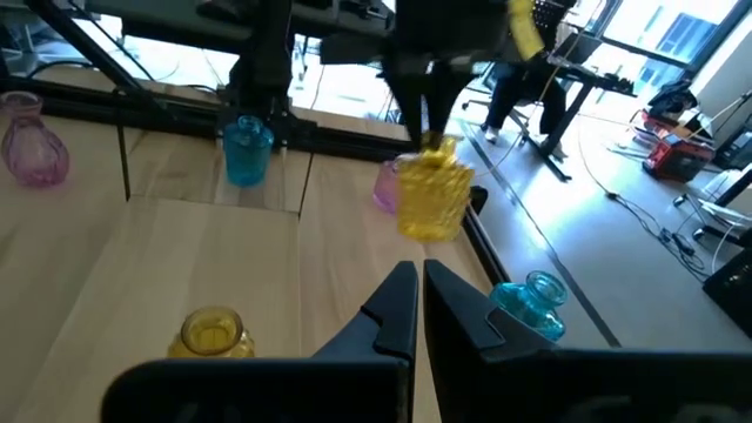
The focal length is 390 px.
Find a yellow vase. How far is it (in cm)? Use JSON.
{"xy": [435, 178], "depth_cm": 35.0}
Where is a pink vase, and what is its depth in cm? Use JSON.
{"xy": [32, 150], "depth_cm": 44.0}
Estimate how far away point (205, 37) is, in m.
0.91
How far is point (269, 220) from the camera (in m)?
0.48
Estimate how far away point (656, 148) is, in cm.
385.5
